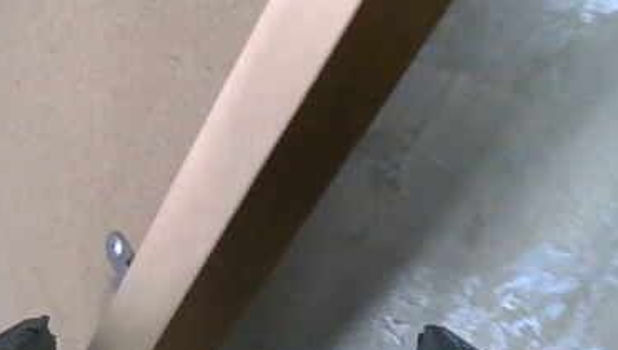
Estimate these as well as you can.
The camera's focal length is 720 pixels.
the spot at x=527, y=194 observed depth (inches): 10.7
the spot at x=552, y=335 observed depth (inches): 10.6
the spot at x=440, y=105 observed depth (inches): 11.1
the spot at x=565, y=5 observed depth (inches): 10.4
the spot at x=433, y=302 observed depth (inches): 11.2
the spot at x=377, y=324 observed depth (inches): 11.6
